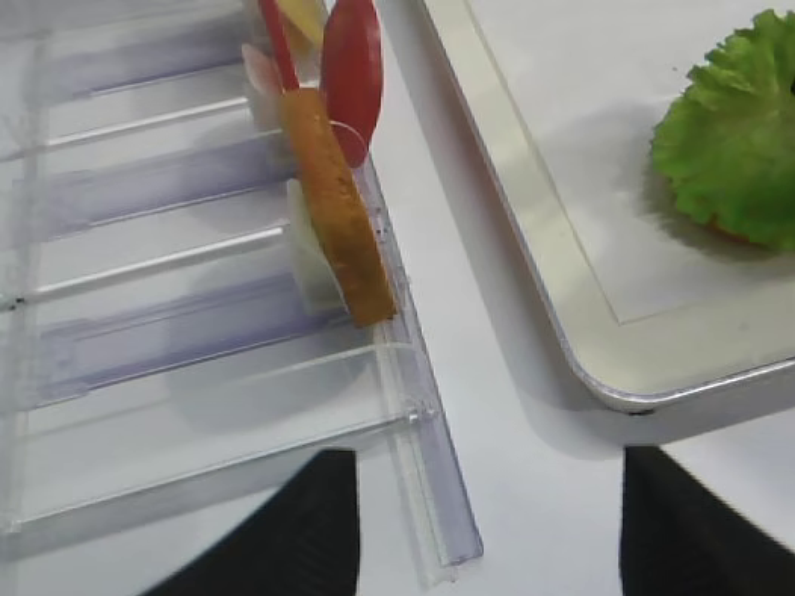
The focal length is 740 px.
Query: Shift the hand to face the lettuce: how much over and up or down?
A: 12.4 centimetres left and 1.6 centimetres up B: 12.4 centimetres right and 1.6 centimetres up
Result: B
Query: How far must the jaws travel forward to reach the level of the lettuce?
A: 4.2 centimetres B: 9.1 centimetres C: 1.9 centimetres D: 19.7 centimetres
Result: D
